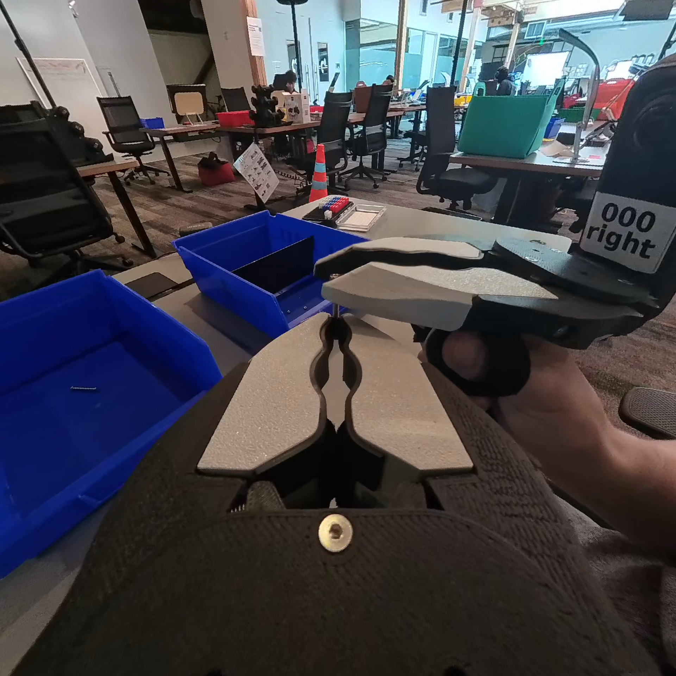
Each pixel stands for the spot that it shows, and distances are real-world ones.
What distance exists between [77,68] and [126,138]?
1.59 meters

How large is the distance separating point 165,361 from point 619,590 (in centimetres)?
52.4

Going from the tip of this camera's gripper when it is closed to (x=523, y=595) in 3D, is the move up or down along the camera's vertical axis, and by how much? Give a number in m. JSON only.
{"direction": "down", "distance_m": 0.048}

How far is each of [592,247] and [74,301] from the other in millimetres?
571

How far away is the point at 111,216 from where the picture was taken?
10.798 ft

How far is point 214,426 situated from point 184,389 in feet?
1.12

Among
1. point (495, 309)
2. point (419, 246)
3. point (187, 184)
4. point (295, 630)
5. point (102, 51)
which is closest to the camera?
point (295, 630)

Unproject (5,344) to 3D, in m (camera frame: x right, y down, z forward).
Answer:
(-0.427, 0.008, 0.364)

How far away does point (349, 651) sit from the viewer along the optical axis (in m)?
0.04

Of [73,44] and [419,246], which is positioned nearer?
[419,246]

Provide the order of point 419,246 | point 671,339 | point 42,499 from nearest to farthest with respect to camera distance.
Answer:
point 419,246, point 42,499, point 671,339

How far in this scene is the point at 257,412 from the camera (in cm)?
7.7

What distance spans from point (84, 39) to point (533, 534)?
25.550ft

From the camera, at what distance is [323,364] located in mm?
98

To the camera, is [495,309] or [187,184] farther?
[187,184]

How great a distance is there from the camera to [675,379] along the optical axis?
1.25 metres

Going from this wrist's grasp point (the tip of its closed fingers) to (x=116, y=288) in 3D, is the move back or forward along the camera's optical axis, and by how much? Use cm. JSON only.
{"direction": "forward", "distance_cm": 25.1}

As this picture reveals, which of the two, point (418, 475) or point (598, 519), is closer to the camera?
point (418, 475)

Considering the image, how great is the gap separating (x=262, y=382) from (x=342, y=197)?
916 mm

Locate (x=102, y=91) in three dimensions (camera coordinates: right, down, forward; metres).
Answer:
(-4.062, -4.269, 4.902)

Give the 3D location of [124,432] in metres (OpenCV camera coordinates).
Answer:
(-0.245, 0.108, 0.325)

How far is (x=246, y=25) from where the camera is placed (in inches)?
177.76

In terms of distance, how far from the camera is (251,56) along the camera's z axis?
475.1 cm

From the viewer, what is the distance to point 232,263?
0.59m

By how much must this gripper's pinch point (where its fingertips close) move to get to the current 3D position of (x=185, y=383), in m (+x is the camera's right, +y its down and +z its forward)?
(-0.202, 0.070, 0.234)

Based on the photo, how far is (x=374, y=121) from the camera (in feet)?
11.23

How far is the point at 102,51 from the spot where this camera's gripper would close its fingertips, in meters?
7.77
